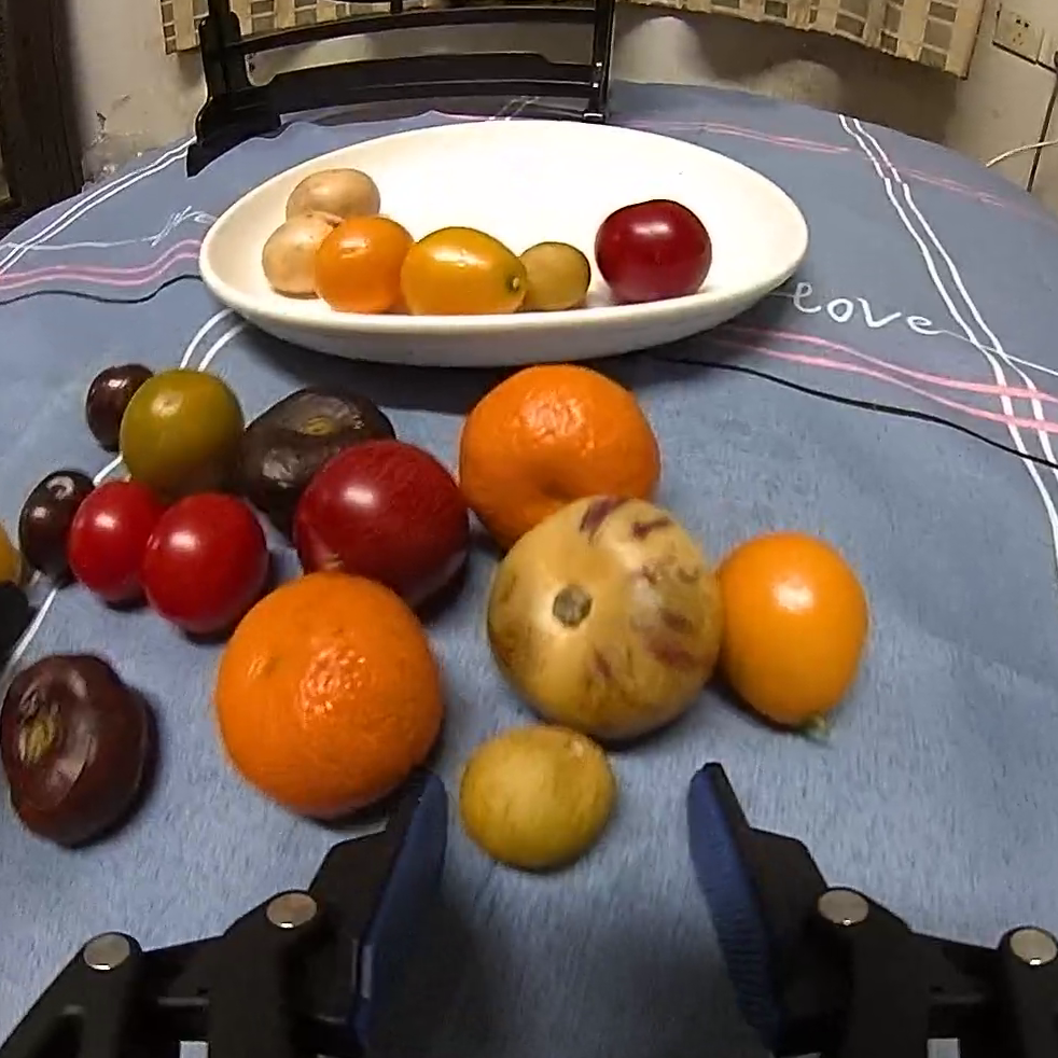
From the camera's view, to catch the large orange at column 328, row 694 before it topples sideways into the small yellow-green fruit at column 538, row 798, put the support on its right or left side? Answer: Right
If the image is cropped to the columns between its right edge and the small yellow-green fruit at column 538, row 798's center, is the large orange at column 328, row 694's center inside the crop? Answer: No
